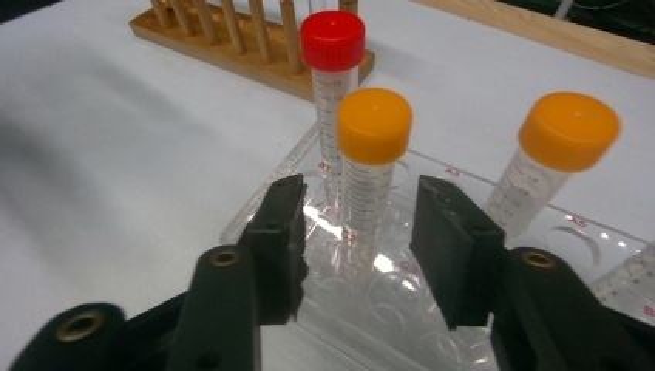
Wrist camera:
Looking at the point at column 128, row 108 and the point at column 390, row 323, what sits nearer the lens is the point at column 390, row 323.
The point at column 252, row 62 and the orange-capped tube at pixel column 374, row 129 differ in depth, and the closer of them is the orange-capped tube at pixel column 374, row 129.
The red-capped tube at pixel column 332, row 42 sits 4.0 inches from the camera.
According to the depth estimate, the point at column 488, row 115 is 10.2 inches from the camera.
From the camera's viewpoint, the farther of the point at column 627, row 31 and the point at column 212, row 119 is the point at column 627, row 31.
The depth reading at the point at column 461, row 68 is 11.6 inches.
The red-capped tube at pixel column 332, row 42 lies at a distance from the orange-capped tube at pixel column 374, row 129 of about 1.3 inches.
